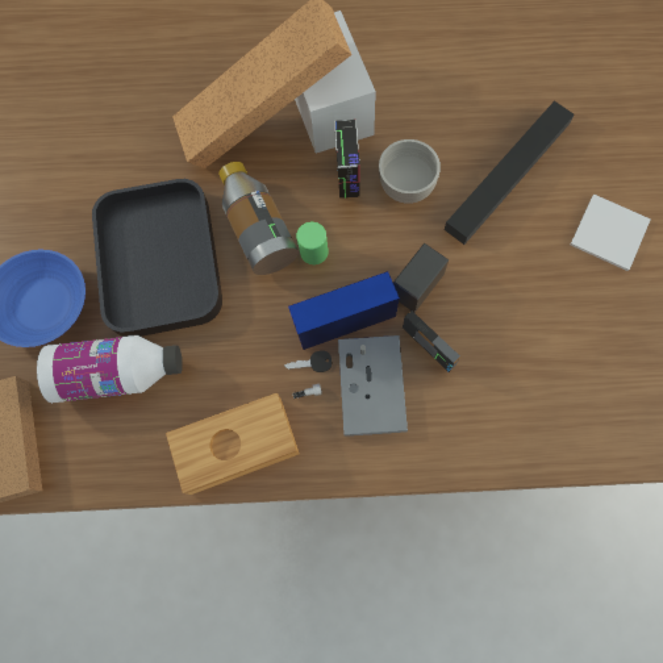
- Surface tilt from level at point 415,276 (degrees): 0
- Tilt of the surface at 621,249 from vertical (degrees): 90
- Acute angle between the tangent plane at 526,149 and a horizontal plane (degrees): 0
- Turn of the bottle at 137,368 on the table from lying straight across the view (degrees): 6
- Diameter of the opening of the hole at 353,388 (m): 0.011
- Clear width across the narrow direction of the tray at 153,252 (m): 0.118
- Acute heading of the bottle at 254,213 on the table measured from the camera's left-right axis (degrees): 64
